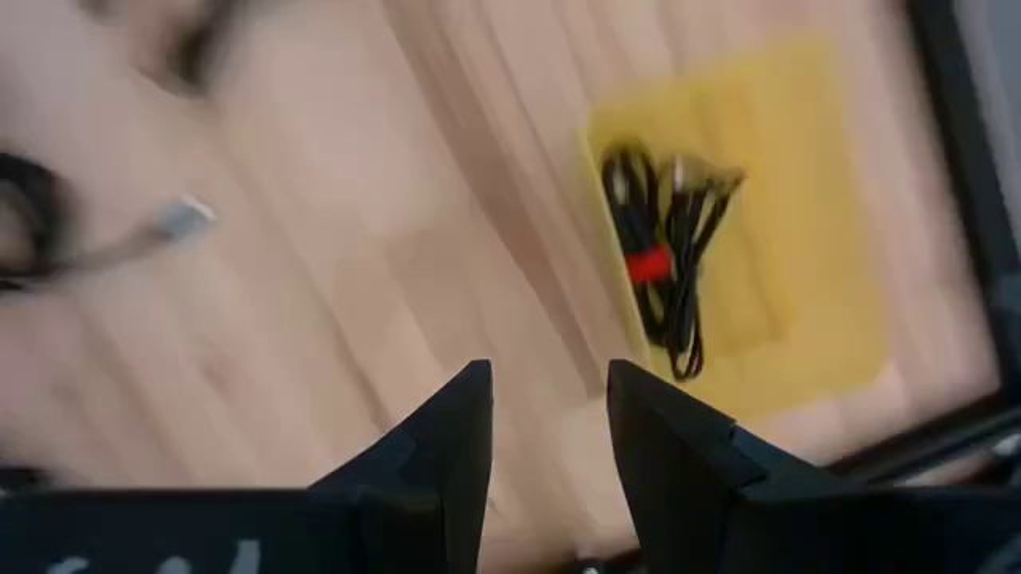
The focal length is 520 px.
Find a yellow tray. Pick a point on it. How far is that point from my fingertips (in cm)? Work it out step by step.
Where the fingertips would meet: at (556, 380), depth ≈ 10.9 cm
Yellow tray: at (745, 114), depth ≈ 31.4 cm
Ahead = object depth - fingertip depth = 31.4 - 10.9 = 20.5 cm
Right of the fingertips ≈ 13.6 cm
Down from the fingertips ≈ -12.7 cm
Distance = √(ahead² + right² + down²) = √(20.5² + 13.6² + (-12.7)²) = 27.7 cm
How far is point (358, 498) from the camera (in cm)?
3.5
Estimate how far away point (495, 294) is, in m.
0.329
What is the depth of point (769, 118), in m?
0.315
